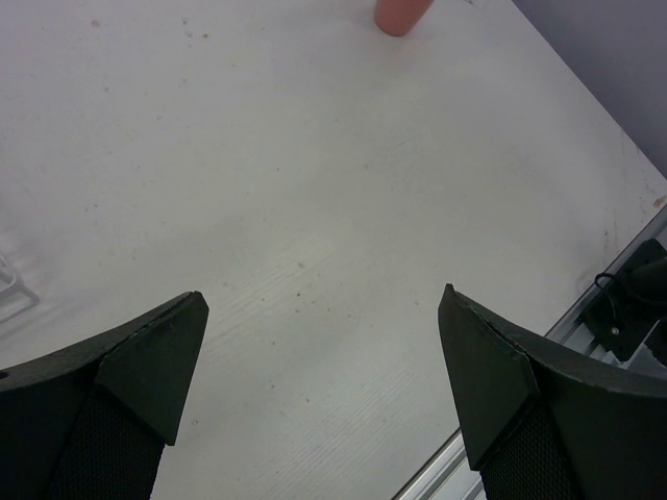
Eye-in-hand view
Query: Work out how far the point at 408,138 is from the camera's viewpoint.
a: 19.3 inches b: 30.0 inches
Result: a
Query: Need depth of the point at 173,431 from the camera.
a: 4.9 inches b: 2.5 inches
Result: a
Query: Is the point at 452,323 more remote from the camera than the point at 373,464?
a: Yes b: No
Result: b
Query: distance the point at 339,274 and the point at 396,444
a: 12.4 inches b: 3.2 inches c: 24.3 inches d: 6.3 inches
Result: d
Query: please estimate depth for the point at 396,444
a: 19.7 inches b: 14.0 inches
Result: b
